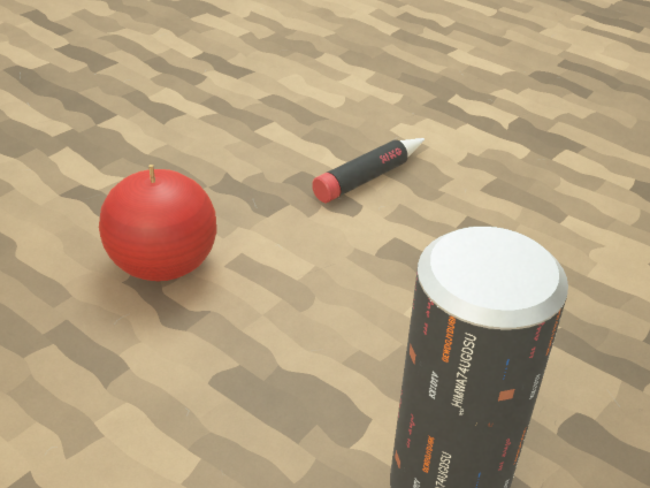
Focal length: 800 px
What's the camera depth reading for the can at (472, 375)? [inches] About 10.8 inches.
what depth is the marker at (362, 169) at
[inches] About 21.1 inches.
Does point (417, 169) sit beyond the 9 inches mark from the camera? Yes.
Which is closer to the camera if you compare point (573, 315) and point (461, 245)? Point (461, 245).
